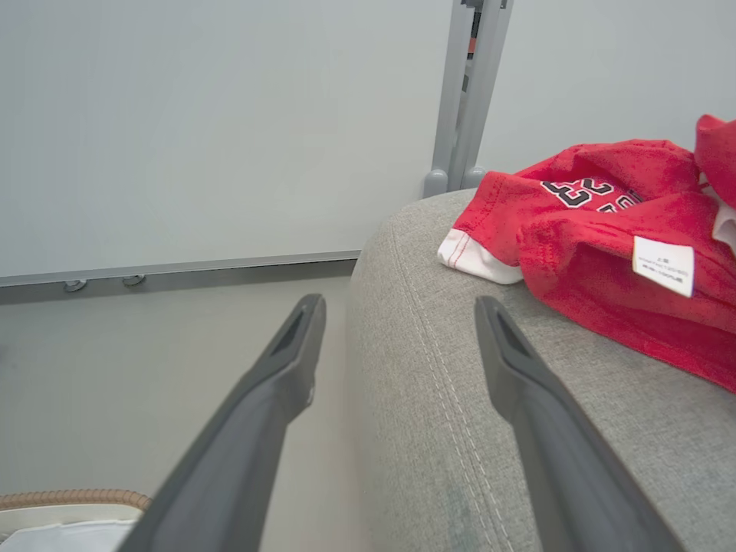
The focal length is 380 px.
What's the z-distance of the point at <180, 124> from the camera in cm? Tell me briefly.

I'd say 51.7cm.

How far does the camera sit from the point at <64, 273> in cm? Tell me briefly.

Looks like 64.8cm.

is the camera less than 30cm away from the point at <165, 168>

No

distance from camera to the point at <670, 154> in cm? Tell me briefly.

Looks like 19.2cm.

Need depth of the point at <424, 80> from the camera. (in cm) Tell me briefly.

52.4cm from the camera.

